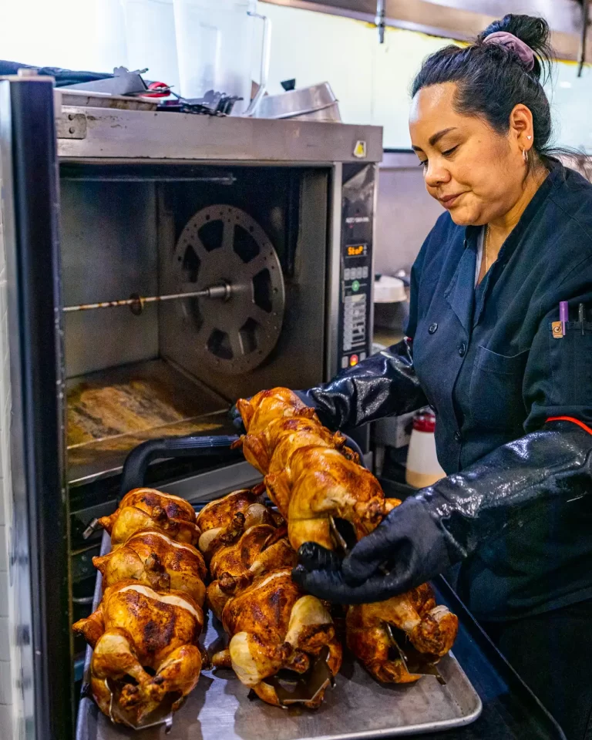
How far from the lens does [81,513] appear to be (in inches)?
72.8

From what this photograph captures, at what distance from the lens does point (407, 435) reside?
269cm

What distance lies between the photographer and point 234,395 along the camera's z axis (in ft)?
8.13

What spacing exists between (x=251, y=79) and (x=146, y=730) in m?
1.95

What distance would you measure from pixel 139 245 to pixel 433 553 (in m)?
1.87

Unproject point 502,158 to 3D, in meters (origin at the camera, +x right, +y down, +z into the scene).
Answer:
(0.40, -0.41, 1.38)

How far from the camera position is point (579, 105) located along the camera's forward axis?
4.45 metres

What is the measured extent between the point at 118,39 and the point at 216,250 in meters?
0.83

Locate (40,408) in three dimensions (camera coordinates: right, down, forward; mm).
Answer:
(-279, 43, 776)

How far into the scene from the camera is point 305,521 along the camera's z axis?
44.2 inches

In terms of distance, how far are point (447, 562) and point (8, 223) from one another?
0.79m

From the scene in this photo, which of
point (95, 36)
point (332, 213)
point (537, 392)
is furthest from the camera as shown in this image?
point (95, 36)

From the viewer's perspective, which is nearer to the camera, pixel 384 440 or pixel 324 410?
pixel 324 410

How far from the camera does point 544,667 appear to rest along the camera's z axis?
4.71 ft

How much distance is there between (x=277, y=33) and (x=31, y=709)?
9.21 feet

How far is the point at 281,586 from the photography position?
1.15 meters

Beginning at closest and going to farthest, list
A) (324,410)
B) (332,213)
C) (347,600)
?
(347,600)
(324,410)
(332,213)

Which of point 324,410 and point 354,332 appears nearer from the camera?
point 324,410

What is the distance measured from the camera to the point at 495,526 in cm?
115

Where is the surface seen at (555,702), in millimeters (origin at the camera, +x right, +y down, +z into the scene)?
(523, 670, 1432)

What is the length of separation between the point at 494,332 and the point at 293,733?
828mm

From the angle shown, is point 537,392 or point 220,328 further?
point 220,328

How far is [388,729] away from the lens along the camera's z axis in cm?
104
